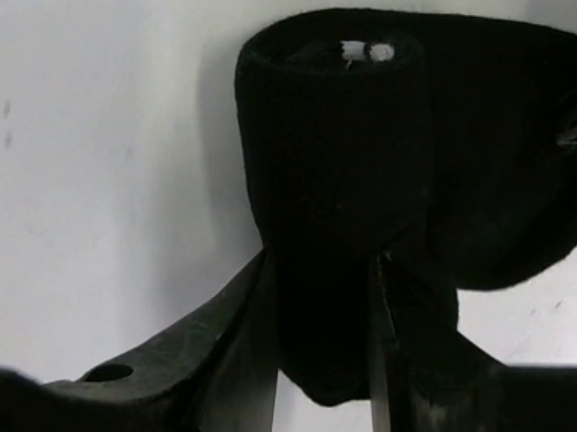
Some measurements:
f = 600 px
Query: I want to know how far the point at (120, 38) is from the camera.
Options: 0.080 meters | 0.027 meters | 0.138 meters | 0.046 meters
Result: 0.138 meters
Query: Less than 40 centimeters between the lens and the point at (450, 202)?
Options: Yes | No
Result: Yes
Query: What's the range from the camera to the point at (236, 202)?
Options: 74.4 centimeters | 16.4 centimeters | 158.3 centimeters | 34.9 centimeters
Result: 16.4 centimeters
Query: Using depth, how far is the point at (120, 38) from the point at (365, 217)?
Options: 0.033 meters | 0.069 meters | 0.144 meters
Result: 0.069 meters
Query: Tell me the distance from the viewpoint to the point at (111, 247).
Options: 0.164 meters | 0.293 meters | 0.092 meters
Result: 0.164 meters
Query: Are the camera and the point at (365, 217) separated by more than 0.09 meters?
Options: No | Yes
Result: Yes
